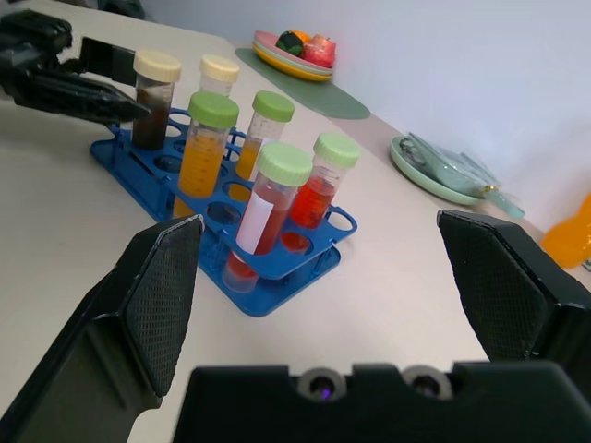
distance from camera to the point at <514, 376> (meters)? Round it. 0.05 m.
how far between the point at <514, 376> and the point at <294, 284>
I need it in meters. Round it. 0.26 m.
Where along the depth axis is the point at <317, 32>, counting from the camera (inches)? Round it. 35 in.
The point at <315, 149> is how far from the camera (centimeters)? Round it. 28 cm.
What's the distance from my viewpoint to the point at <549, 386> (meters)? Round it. 0.05 m.
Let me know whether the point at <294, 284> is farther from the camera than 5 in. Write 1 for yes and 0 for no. 1
